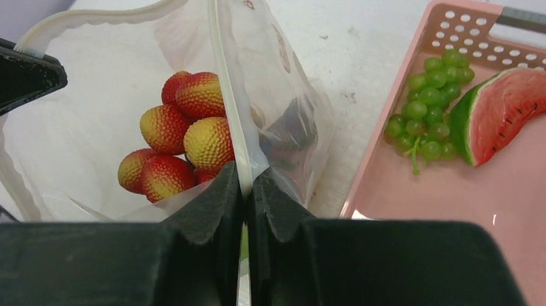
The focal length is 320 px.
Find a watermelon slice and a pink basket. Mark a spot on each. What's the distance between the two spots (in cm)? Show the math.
Watermelon slice: pixel (521, 94), depth ≈ 31.7 cm
Pink basket: pixel (504, 195), depth ≈ 32.0 cm
Difference across the image ≈ 10.3 cm
Depth difference = 32.0 - 31.7 = 0.3 cm
Total distance = sqrt(difference across the image^2 + depth difference^2) = sqrt(10.3^2 + 0.3^2) = 10.3 cm
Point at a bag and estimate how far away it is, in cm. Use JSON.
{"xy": [57, 146], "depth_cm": 40.7}
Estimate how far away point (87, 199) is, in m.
0.376
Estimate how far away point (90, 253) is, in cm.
3.1
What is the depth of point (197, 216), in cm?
8.2
